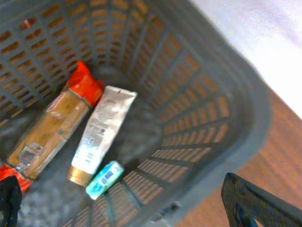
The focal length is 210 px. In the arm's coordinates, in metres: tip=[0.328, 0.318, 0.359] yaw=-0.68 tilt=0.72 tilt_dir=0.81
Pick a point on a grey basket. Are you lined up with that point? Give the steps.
Grey basket: at (217, 106)
Going straight down, the gripper lands at: (111, 173)
Gap right in the picture ≈ 0.127 m
Gap up in the picture ≈ 0.083 m
Picture right, in the arm's axes = (cos(yaw), sin(yaw)) = (cos(-0.68), sin(-0.68)) = (0.778, -0.629)
Picture up, in the arm's axes = (-sin(yaw), cos(yaw)) = (0.629, 0.778)
Move = gap right × picture right + gap up × picture up = 0.127 × (0.778, -0.629) + 0.083 × (0.629, 0.778) = (0.151, -0.015) m
Goal = tip + move = (0.328, 0.318) + (0.151, -0.015) = (0.479, 0.303) m
Distance to move = √(0.151² + (-0.015)²) = 0.152 m
Lined up (within 0.02 m)? 0.152 ≥ 0.02, so no
